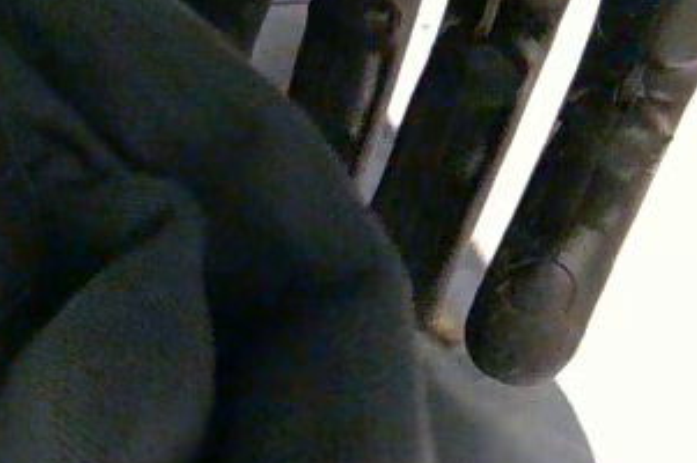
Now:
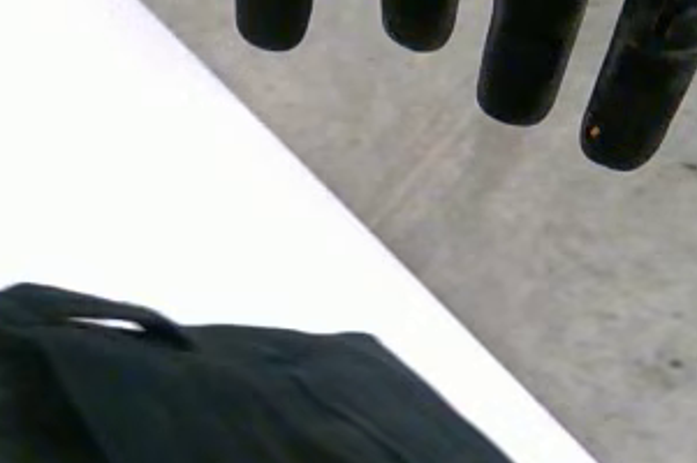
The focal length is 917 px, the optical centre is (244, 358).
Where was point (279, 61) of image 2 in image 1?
hidden
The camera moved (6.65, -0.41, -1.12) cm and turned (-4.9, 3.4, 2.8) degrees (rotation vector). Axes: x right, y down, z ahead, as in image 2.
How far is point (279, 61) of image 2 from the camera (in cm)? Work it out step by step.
Match in image 1: hidden, so can't triangulate
Estimated depth ≈ 68.7 cm
